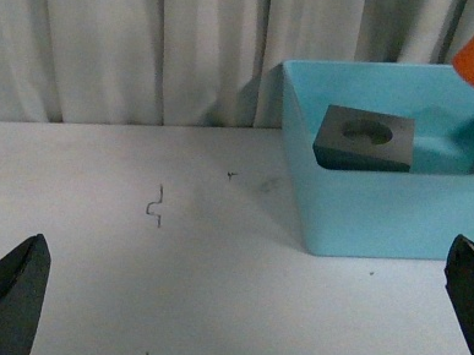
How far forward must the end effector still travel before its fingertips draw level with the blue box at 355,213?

Around 25.4cm

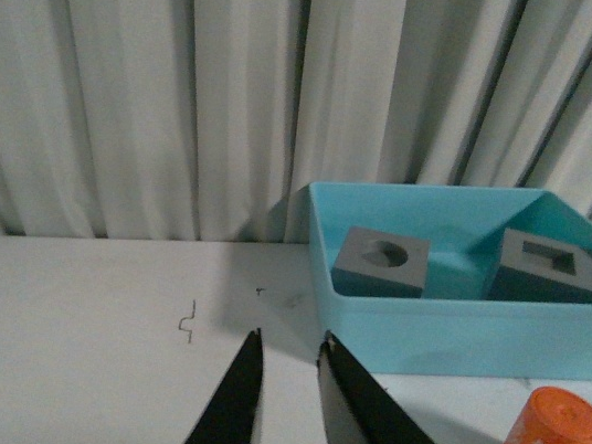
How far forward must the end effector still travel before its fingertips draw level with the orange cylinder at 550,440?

Around 11.5cm

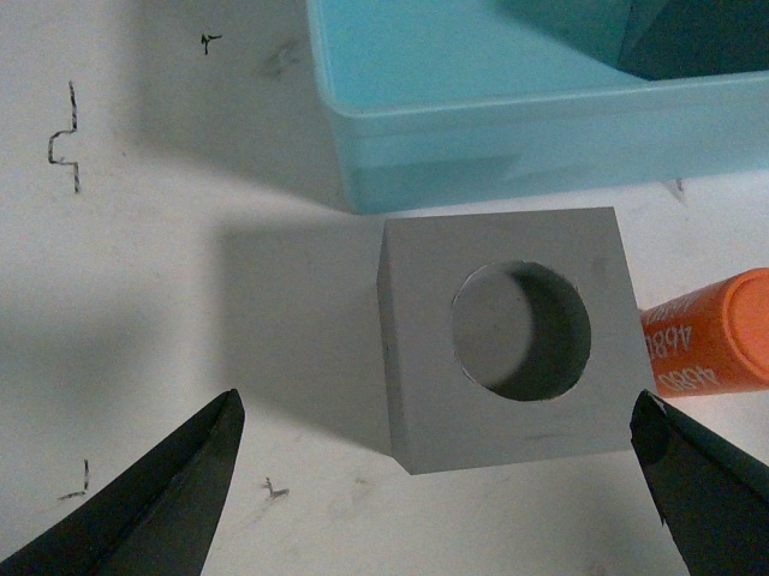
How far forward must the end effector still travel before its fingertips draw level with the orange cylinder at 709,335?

Around 7.1cm

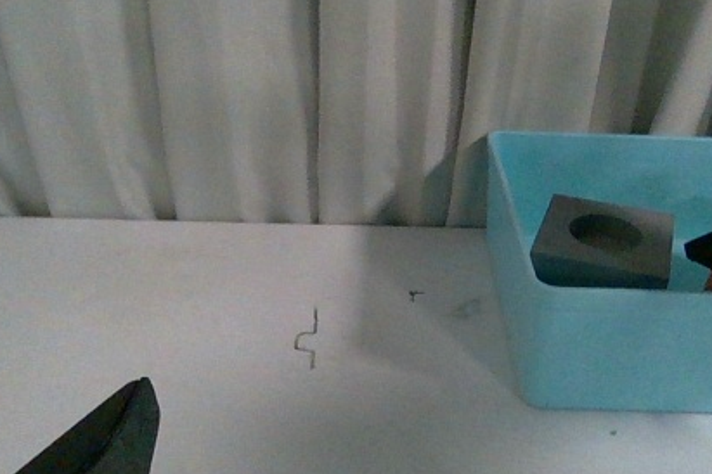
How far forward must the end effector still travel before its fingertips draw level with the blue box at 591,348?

Around 25.4cm

